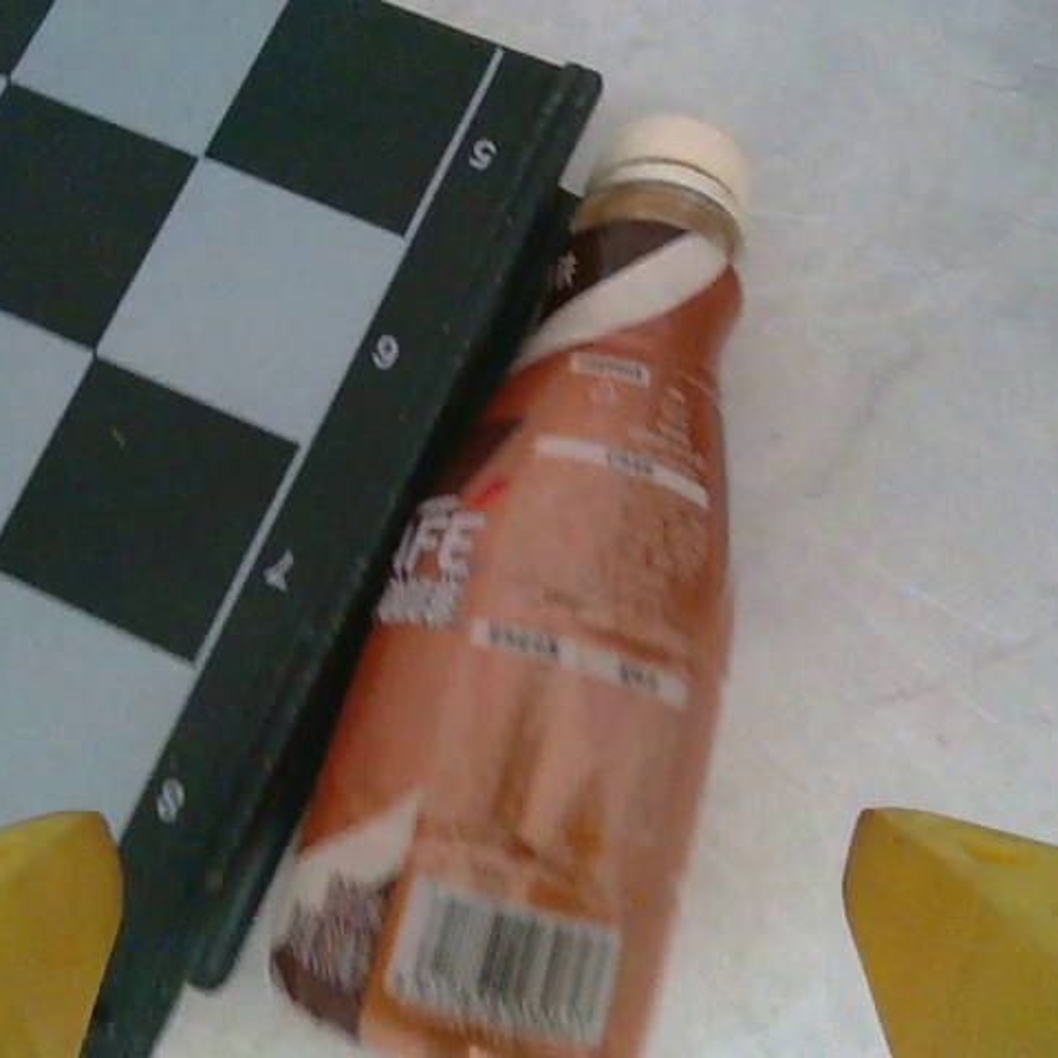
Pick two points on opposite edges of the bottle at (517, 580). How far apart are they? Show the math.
Physical span ~ 5.2 cm
Edges: (398, 552), (728, 630)
Span in the image = sqrt((728 - 398)**2 + (630 - 552)**2) = 339 px
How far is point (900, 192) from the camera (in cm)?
18.8
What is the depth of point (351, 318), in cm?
14.5
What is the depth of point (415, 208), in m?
0.148
